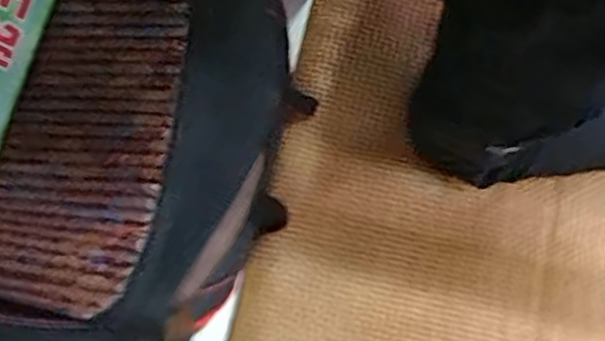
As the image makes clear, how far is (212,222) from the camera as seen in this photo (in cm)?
70.6

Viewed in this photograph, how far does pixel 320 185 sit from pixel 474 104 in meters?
0.271

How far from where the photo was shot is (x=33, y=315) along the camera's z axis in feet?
2.149

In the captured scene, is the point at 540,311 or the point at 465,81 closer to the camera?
the point at 465,81

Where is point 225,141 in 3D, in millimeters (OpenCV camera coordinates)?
(-82, -33, 740)

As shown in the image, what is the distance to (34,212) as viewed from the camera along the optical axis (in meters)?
0.725

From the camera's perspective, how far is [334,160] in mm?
895

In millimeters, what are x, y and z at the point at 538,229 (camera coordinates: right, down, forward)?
(304, 74, 861)

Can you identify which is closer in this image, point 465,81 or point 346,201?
point 465,81

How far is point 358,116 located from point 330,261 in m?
0.195

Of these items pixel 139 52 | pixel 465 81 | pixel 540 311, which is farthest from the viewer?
pixel 540 311

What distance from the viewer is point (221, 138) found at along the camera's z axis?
741 millimetres

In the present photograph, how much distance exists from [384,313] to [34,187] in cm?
43.7

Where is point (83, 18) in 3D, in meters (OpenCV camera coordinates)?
(-0.249, -0.176, 0.781)

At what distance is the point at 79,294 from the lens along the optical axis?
25.76 inches

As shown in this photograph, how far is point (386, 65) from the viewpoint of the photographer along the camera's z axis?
2.993 ft

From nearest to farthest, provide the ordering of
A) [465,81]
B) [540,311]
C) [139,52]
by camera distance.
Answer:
[465,81]
[139,52]
[540,311]

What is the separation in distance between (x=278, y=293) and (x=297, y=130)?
208 mm

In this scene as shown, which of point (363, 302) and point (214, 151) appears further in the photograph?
point (363, 302)

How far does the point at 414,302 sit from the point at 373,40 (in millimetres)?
349

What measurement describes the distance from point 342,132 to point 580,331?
0.390m

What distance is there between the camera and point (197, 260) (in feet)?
2.265

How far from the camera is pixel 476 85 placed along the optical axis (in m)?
0.680
